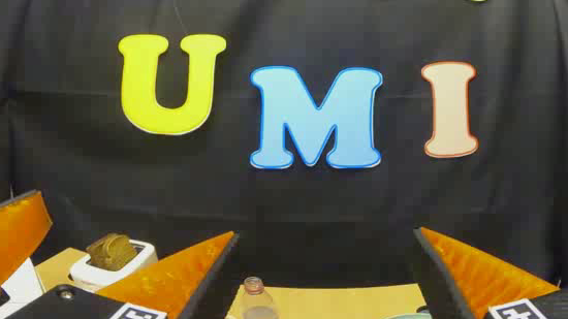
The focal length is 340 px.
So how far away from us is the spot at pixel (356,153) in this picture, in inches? 36.6 inches.
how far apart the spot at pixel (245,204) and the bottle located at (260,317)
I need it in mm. 467 millimetres.
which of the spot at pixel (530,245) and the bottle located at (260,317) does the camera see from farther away The spot at pixel (530,245).
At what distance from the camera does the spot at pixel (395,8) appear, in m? 0.887 metres.
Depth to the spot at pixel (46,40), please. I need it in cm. 82.6 centimetres.
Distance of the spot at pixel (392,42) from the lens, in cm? 89.6 centimetres.
